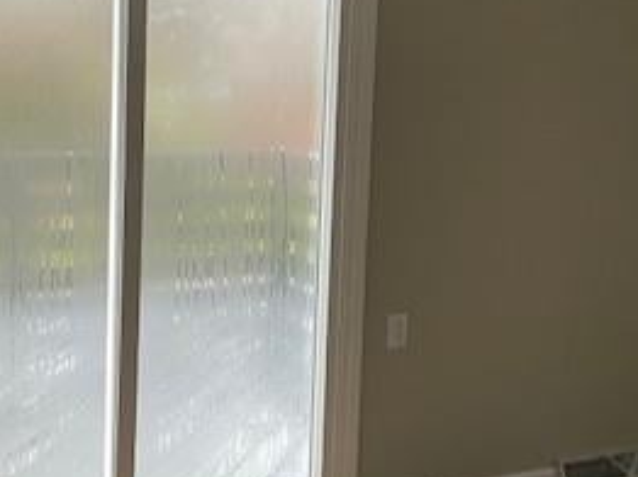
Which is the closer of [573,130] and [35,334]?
[35,334]

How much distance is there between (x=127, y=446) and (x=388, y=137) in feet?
3.99

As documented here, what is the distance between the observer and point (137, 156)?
3146 mm

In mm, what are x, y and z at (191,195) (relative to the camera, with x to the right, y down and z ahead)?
(-376, -126, 3310)

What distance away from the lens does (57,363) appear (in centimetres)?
318

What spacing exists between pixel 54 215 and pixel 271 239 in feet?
2.28

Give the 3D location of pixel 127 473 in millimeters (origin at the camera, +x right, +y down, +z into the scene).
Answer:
(-551, 673, 3292)

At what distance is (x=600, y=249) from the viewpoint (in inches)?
159

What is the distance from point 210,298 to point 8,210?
26.8 inches

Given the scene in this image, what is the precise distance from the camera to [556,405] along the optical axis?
4.08m

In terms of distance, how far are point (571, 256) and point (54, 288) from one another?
182cm

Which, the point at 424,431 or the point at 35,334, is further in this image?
the point at 424,431

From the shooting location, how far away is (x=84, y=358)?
10.6 feet

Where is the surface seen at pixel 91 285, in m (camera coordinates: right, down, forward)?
(-0.64, 0.13, 3.19)

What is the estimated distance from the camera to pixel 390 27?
11.4 ft

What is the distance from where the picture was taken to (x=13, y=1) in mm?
2953

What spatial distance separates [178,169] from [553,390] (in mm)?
1629

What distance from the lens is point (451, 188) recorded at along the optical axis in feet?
12.1

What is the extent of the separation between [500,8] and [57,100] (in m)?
1.48

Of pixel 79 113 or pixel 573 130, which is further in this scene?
pixel 573 130

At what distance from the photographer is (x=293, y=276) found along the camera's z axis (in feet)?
11.6
